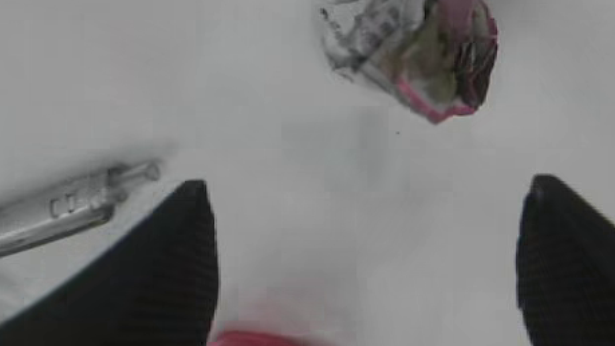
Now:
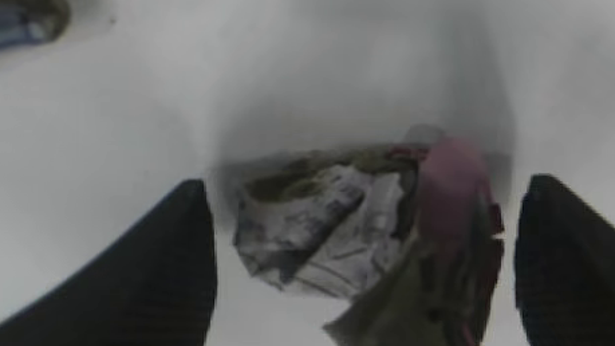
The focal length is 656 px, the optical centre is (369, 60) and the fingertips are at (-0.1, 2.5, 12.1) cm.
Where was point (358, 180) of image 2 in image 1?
[398, 2]
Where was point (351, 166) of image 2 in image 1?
out of view
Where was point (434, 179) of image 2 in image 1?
out of view
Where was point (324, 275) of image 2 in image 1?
[379, 74]
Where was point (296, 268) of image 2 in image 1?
[360, 64]
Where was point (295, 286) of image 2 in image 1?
[360, 77]
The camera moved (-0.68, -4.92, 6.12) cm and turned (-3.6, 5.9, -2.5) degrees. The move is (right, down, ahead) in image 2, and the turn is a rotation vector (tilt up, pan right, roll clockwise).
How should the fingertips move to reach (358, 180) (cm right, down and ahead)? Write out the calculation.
Match in image 1: (398, 2)
Lens distortion: small
Without the rotation = (398, 2) rotated by (3.6, -5.9, 2.5) degrees = (334, -40)
Parallax in y = -40 - 180 = -220 px
Pixels from centre = -40 - 60 = -100 px
Depth = (focal length * move down - pixels from centre * move ahead) / parallax = (656 * (-4.92) - (-100) * 6.12) / (-220) = (-3227.52 - (-612)) / (-220) = -2615.52 / (-220) = 11.9 cm
Right of the camera = (x - centre x) * depth / focal length = (358 - 369) * 11.9 / 656 = -0.2 cm
Down from the camera = (y - centre y) * depth / focal length = (180 - 60) * 11.9 / 656 = 2.2 cm
From the fingertips = (right, down, depth) - fingertips = (-0.2, 2.2, 11.9) - (-0.1, 2.5, 12.1) = (-0.1, -0.3, -0.2) cm
Between the fingers? yes
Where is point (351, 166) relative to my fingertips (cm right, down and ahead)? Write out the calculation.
Match in image 1: out of view, so can't triangulate
Depth by eye ~ 11.7 cm
Right of the camera = (x - centre x) * depth / focal length = (351 - 369) * 11.7 / 656 = -0.3 cm
Down from the camera = (y - centre y) * depth / focal length = (166 - 60) * 11.7 / 656 = 1.9 cm
From the fingertips = (right, down, depth) - fingertips = (-0.3, 1.9, 11.7) - (-0.1, 2.5, 12.1) = (-0.2, -0.6, -0.4) cm
Between the fingers? yes
